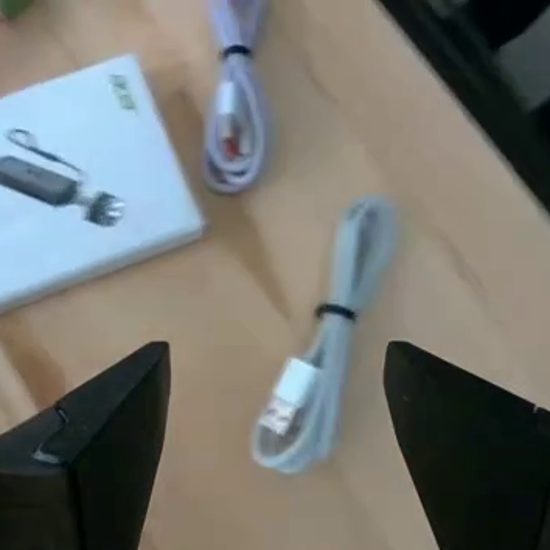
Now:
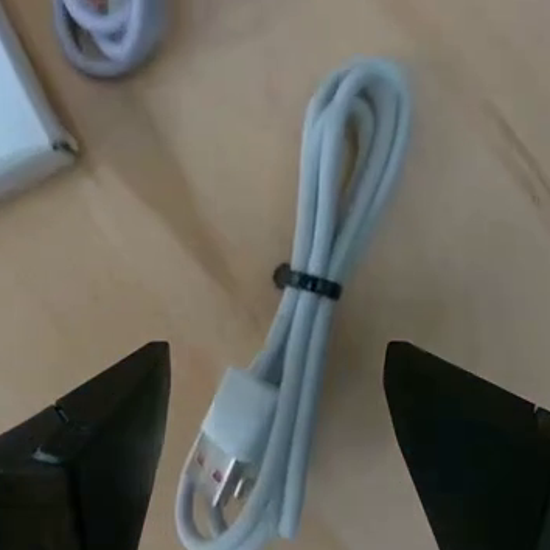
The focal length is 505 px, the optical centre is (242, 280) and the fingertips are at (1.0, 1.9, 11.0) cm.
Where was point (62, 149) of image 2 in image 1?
[205, 229]
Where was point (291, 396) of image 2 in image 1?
[328, 376]
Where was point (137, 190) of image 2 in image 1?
[237, 256]
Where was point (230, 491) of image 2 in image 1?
[290, 427]
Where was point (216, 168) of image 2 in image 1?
[284, 249]
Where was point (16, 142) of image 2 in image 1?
[179, 223]
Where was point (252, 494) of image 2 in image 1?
[302, 431]
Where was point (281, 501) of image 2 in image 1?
[322, 439]
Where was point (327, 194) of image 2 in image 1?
[351, 261]
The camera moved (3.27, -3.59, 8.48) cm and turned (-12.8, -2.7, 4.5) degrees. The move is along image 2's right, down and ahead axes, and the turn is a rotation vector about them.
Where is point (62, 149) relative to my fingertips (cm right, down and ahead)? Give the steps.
Match in image 1: (205, 229)
Lens distortion: small
With the camera's turn undone = (205, 229) rotated by (12.8, 2.7, -4.5) degrees = (219, 113)
Parallax in x = 219 - 62 = 157 px
Pixels from centre = 219 - 242 = -23 px
Depth = (focal length * move right - pixels from centre * move ahead) / parallax = (505 * 3.27 - (-23) * 8.48) / 157 = (1651.35 - (-195.04)) / 157 = 1846.39 / 157 = 11.8 cm
Right of the camera = (x - centre x) * depth / focal length = (62 - 242) * 11.8 / 505 = -4.2 cm
Down from the camera = (y - centre y) * depth / focal length = (149 - 280) * 11.8 / 505 = -3.1 cm
Offset = (right, down, depth) - fingertips = (-4.2, -3.1, 11.8) - (1.0, 1.9, 11.0) = (-5.2, -5.0, 0.8) cm
Between the fingers? no
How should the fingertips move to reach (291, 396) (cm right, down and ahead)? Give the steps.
Match in image 1: (328, 376)
Lens distortion: small
With the camera's turn undone = (328, 376) rotated by (12.8, 2.7, -4.5) degrees = (354, 255)
Parallax in y = 255 - 396 = -141 px
Pixels from centre = 255 - 280 = -25 px
Depth = (focal length * move down - pixels from centre * move ahead) / parallax = (505 * (-3.59) - (-25) * 8.48) / (-141) = (-1812.95 - (-212)) / (-141) = -1600.95 / (-141) = 11.4 cm
Right of the camera = (x - centre x) * depth / focal length = (291 - 242) * 11.4 / 505 = 1.1 cm
Down from the camera = (y - centre y) * depth / focal length = (396 - 280) * 11.4 / 505 = 2.6 cm
Offset = (right, down, depth) - fingertips = (1.1, 2.6, 11.4) - (1.0, 1.9, 11.0) = (0.1, 0.7, 0.4) cm
Between the fingers? yes
